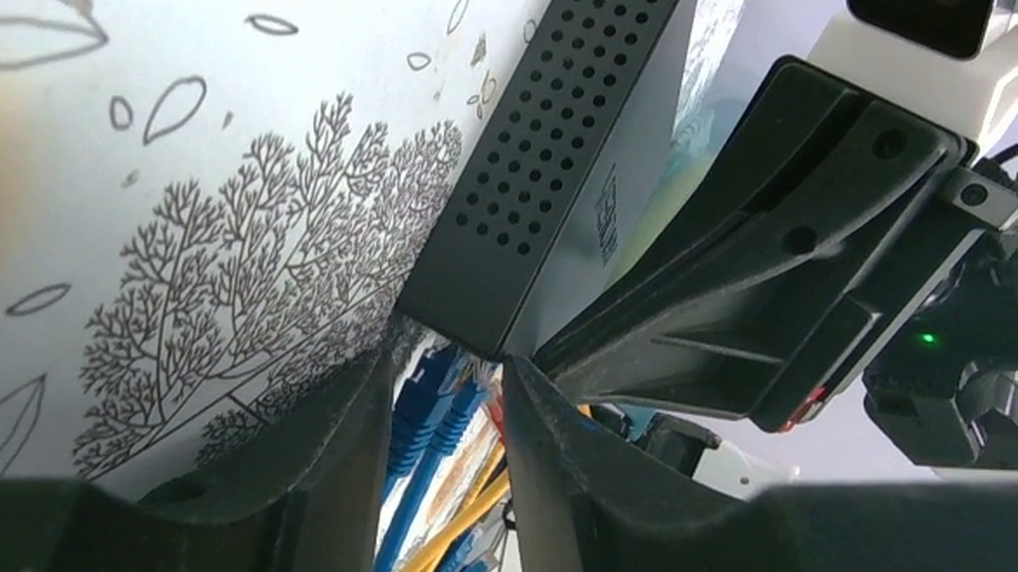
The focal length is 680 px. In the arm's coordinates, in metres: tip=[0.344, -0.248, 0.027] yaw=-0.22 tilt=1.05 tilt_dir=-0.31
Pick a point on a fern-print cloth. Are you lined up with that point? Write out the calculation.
Fern-print cloth: at (207, 84)
Going straight down, the gripper lands at: (389, 336)
Offset right in the image ≈ -0.025 m
Offset up in the image ≈ 0.087 m
Image right, in the arm's axes = (cos(yaw), sin(yaw)) = (cos(-0.22), sin(-0.22)) = (0.976, -0.218)
Image up, in the arm's axes = (-sin(yaw), cos(yaw)) = (0.218, 0.976)
Move = offset right × image right + offset up × image up = -0.025 × (0.976, -0.218) + 0.087 × (0.218, 0.976) = (-0.005, 0.090) m
Target = tip + move = (0.344, -0.248) + (-0.005, 0.090) = (0.339, -0.158) m
Length of the move = √((-0.005)² + 0.090²) = 0.090 m
Lined up (within 0.02 m)? 0.090 ≥ 0.02, so no
